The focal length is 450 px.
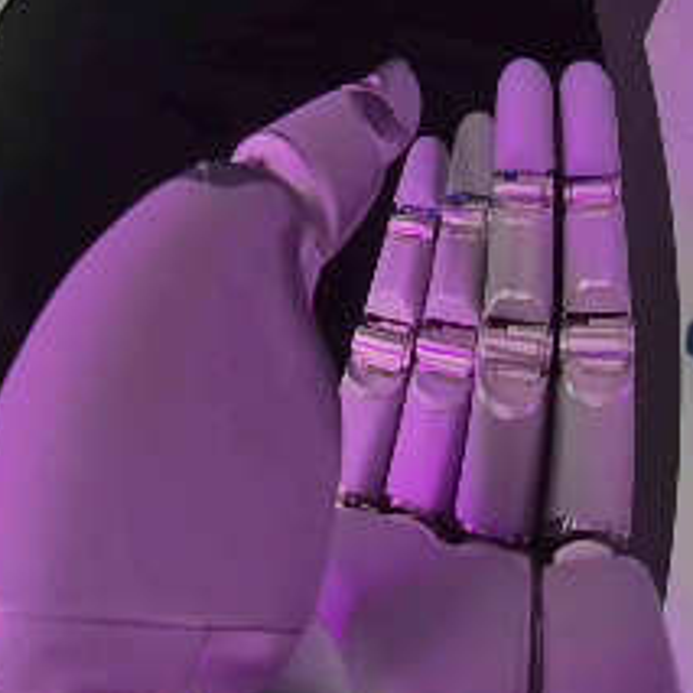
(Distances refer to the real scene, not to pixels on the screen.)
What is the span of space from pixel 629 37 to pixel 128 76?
1028 mm

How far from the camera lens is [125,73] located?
901mm

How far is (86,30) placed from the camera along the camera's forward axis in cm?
94.4

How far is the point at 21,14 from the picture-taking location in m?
0.993

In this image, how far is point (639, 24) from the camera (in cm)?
28.5

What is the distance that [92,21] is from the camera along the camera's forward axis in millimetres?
949

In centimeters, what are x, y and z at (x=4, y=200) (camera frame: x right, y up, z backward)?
(-84.1, 26.1, -85.8)

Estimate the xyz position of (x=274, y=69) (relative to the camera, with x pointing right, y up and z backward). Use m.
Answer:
(-0.149, 0.475, -0.866)

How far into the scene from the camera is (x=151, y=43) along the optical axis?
0.911 metres

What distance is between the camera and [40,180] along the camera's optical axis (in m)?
0.863

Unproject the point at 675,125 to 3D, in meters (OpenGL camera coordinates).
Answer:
(0.223, 0.105, -0.236)

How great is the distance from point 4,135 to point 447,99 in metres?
1.126

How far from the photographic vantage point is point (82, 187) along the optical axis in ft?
2.790

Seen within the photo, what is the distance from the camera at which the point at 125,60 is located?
2.982 feet

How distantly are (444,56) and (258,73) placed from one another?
0.404 m
